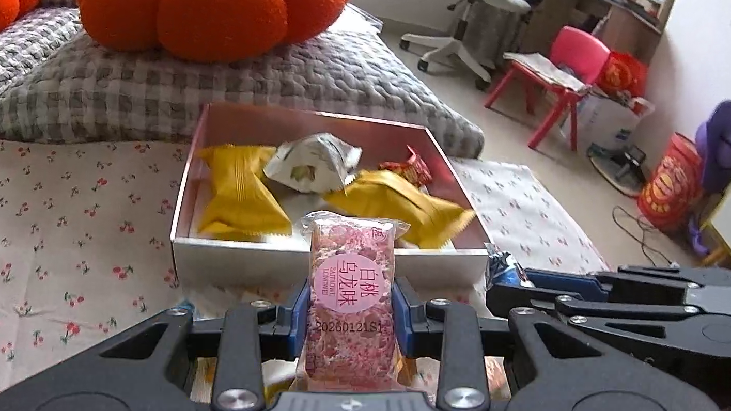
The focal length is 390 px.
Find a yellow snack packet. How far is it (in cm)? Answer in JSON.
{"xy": [377, 194], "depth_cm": 33.1}
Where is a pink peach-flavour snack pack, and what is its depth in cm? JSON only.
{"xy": [351, 352], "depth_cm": 12.9}
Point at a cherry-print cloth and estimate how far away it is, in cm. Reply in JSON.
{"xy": [56, 252], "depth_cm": 24.8}
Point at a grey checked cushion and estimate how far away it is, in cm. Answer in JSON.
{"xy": [90, 92], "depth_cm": 33.8}
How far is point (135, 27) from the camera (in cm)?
33.3
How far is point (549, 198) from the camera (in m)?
0.495
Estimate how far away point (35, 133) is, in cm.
32.6
